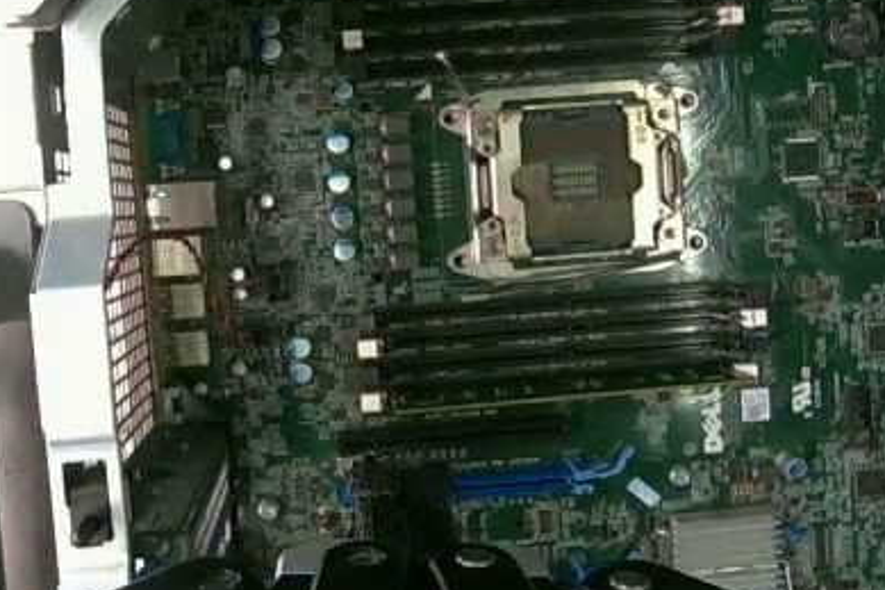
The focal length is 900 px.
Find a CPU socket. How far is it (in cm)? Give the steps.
Location: (572, 162)
Edge pixels: (469, 187), (680, 172)
Apparent size = √((680 − 469)² + (187 − 172)²) = 212 px
True size ≈ 8.4 cm
Distance = focal length × true size ÷ apparent size = 900 × 8.4 ÷ 212 = 35.7 cm
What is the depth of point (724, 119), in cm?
35.1
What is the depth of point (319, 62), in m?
0.35
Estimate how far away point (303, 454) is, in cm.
35.3
